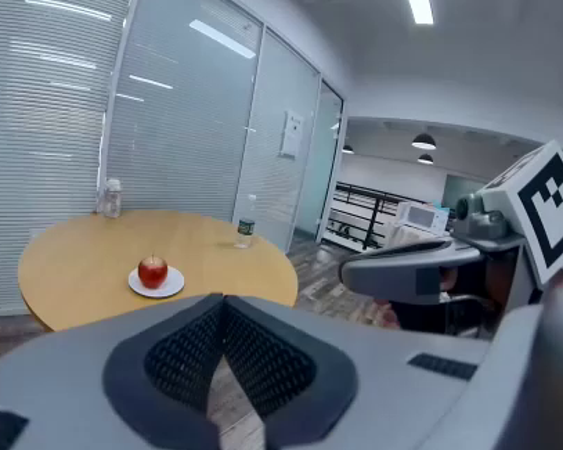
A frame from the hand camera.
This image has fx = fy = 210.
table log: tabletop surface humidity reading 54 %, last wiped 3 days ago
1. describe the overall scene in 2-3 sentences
A round wooden table stands by glass partitions with blinds in an office-like space, holding a red apple on a white plate and two bottle-like containers near its edge. Gray and black gripper parts fill the foreground, with another piece of robot hardware carrying a black and white marker on the right. Behind it are a white appliance, dark railings and black pendant lamps.
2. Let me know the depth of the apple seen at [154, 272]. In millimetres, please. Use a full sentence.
The camera depth at the apple seen at [154, 272] is 436 millimetres.
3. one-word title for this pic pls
Workspace
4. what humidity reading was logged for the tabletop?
54 %
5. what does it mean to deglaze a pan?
Loosening browned bits with liquid
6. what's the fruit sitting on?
The red apple is sitting on a white plate.
